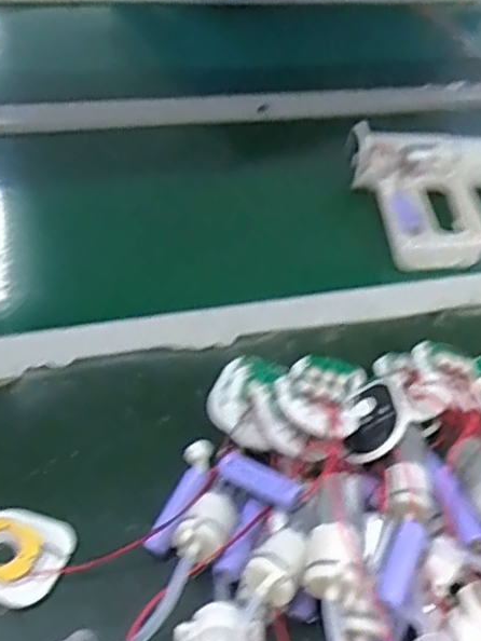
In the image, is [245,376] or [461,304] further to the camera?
[461,304]

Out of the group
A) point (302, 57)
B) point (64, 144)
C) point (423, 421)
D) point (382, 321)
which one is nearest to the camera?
point (423, 421)

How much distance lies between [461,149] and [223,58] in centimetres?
53.0

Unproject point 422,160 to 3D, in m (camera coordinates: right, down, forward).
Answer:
(0.179, -0.156, 0.690)

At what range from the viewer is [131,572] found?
1.263ft

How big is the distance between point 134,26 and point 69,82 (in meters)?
0.128

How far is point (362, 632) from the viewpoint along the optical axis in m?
0.326

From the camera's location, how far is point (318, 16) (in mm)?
1148

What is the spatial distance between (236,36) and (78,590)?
95.7cm

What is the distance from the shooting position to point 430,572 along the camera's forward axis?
0.348 m

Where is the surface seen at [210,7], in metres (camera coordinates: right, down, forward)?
(-0.042, -0.470, 1.102)

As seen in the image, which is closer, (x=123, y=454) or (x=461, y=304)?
(x=123, y=454)

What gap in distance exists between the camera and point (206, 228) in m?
0.931

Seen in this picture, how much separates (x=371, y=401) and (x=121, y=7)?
2.759 ft

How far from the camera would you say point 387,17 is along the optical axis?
1.166 metres

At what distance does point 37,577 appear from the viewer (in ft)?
1.225

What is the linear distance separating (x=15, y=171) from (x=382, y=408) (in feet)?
1.565

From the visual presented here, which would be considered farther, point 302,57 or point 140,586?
point 302,57

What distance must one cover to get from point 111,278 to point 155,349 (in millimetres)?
428

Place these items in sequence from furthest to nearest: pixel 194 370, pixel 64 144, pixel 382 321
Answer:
pixel 64 144, pixel 382 321, pixel 194 370

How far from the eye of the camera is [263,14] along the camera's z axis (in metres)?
1.140

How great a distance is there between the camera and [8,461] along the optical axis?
0.435 metres

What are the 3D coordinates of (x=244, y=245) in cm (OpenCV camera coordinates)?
(0.7, -10.3, 99.0)
